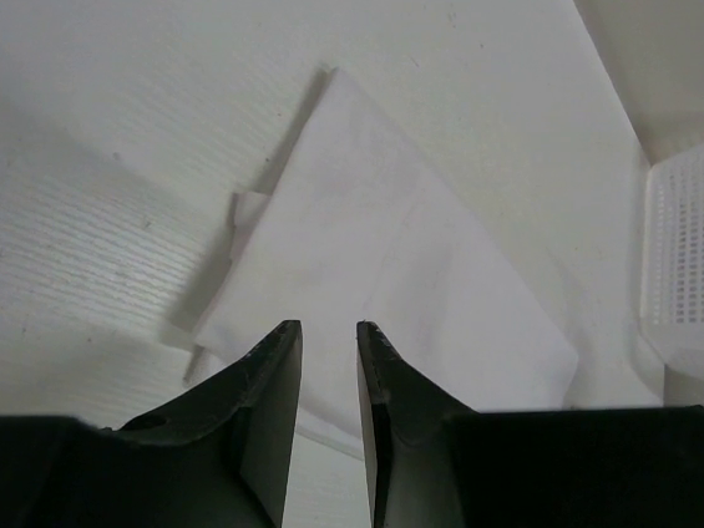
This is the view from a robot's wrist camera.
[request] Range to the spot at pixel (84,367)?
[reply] 0.160 m
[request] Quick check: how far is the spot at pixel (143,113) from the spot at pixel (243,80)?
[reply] 0.052 m
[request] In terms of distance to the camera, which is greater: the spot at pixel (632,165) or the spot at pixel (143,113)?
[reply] the spot at pixel (632,165)
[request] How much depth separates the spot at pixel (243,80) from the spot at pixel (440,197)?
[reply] 0.107 m
